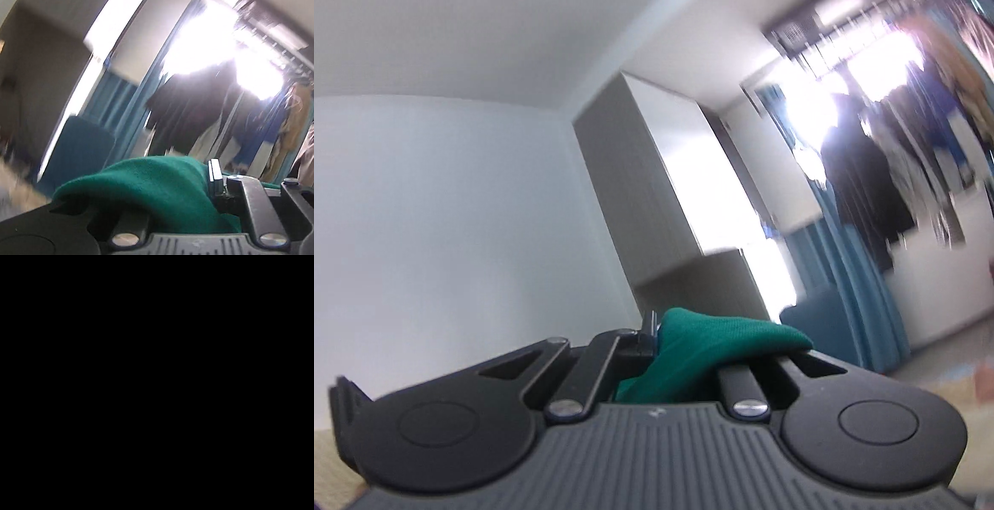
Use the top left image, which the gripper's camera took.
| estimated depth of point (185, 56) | 2.47 m |
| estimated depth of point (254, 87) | 2.13 m |
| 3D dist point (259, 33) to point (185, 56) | 0.77 m |
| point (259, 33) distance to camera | 2.16 m |
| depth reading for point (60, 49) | 1.63 m |
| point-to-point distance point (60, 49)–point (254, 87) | 1.63 m |
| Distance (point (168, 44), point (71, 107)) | 1.25 m |
